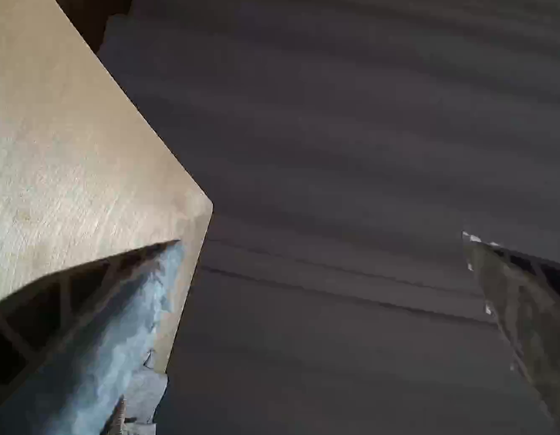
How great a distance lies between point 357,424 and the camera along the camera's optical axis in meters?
1.093

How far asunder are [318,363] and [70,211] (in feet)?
3.025

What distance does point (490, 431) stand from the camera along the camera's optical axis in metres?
1.065

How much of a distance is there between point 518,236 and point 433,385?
1.617ft

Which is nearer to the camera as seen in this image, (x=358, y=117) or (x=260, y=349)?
(x=260, y=349)

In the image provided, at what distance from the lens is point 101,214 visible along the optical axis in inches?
15.47

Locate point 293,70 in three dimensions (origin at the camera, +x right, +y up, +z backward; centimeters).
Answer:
(3.5, 48.5, -132.5)

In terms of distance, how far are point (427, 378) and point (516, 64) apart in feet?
3.580

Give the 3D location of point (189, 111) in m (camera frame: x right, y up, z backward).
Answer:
(-0.299, 0.331, -1.311)

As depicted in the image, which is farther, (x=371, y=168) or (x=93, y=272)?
(x=371, y=168)

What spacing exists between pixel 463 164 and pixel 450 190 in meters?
0.099

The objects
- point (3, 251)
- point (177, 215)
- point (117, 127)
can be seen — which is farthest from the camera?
point (177, 215)

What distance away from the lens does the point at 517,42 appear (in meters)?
1.333

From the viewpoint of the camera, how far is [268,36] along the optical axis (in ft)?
4.555

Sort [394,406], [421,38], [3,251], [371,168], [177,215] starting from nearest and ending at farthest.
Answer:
[3,251]
[177,215]
[394,406]
[371,168]
[421,38]

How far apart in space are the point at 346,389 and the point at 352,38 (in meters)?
1.109

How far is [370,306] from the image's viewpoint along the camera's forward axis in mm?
1158

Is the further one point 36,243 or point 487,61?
point 487,61

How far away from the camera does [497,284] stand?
0.094 metres

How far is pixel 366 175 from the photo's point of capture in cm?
123.0

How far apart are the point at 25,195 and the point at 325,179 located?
99.8 centimetres

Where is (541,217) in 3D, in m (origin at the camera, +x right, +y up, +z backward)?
(0.799, -0.023, -1.167)

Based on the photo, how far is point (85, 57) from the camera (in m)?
0.305
